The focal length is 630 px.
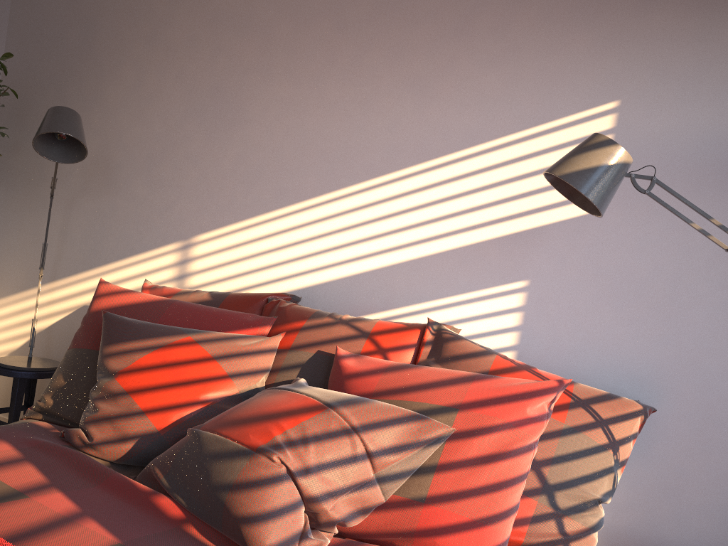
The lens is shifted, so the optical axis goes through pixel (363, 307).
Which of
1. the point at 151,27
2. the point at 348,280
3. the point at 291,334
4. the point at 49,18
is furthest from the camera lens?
the point at 49,18

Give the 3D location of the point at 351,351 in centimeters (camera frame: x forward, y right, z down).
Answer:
(213, -4, 15)

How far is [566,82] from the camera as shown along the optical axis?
2.20m

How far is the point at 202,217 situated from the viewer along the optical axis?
2.89m

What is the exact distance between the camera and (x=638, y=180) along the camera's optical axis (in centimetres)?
209

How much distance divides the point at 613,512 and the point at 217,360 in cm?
140

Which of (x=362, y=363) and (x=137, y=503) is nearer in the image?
(x=137, y=503)

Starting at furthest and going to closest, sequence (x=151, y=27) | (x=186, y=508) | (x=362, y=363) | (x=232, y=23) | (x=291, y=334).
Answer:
(x=151, y=27) → (x=232, y=23) → (x=291, y=334) → (x=362, y=363) → (x=186, y=508)

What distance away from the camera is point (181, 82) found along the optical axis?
117 inches

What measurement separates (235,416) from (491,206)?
4.06ft

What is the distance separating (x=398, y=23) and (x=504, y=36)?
17.3 inches

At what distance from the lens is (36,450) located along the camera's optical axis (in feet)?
5.56

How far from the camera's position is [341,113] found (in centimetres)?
258

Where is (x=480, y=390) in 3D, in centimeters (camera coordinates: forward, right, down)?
(172, 32, 23)

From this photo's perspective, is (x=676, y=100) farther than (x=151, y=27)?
No

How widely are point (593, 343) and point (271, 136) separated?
1.57 metres

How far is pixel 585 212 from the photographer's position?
85.0 inches

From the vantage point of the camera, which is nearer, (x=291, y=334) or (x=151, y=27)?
(x=291, y=334)

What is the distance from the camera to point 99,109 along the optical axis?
10.5 ft

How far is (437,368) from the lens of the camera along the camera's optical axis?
1859 millimetres

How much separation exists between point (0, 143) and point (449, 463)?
10.7 ft

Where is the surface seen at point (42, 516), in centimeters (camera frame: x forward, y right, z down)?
(133, -68, 44)

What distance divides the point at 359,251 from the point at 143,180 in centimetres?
123
